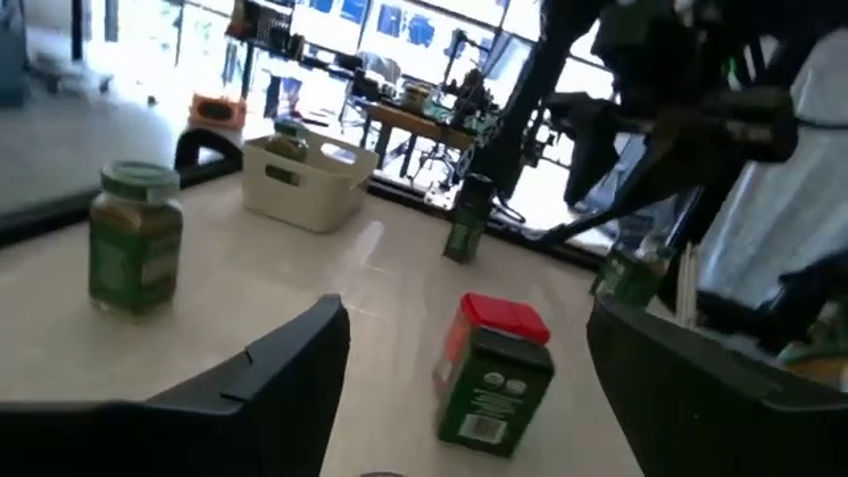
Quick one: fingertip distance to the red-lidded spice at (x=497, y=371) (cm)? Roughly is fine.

21 cm.

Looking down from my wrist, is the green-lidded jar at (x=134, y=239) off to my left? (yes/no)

Yes.

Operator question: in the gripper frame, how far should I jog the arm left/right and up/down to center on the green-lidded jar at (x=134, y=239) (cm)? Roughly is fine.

24 cm left, then 5 cm down.

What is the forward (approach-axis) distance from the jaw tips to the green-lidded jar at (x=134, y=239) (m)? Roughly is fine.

0.21 m.

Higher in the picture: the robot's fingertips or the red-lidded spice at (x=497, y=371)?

The robot's fingertips.

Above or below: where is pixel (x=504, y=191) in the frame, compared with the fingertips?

Above.

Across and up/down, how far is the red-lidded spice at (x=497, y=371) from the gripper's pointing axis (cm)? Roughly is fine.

4 cm right, then 13 cm down.

